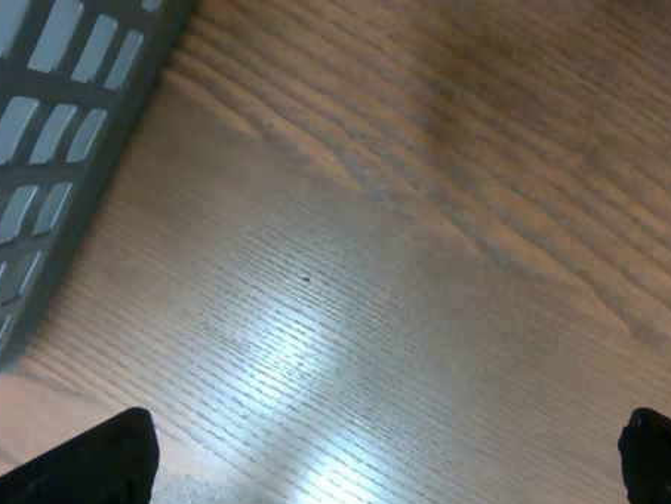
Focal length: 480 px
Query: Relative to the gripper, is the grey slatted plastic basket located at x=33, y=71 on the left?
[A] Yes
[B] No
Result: A
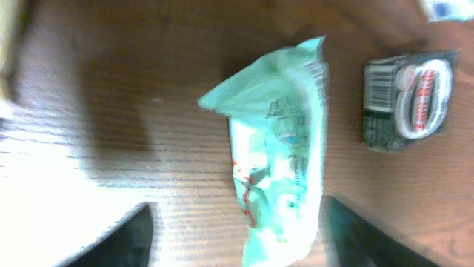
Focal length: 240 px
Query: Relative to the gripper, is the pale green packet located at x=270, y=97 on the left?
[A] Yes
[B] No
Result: B
